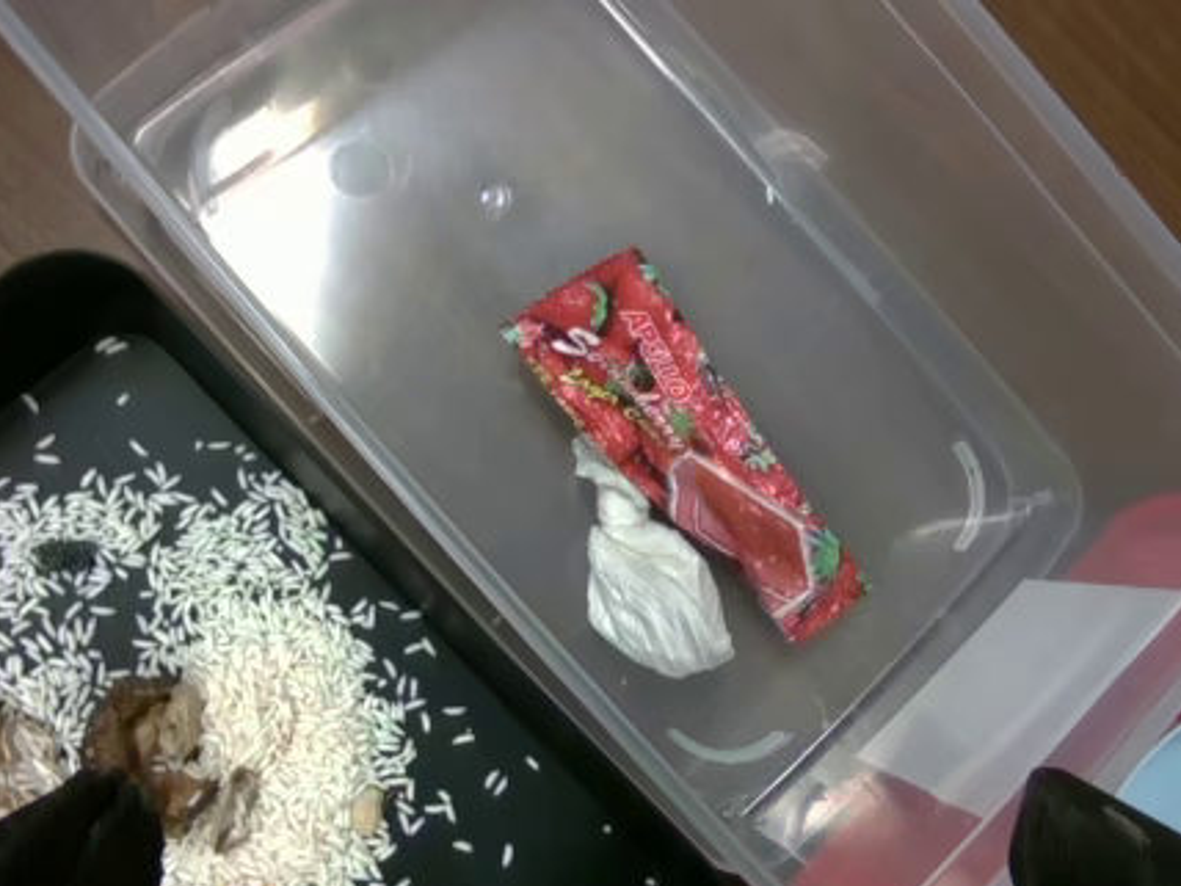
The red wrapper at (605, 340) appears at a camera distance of 28.0 cm.
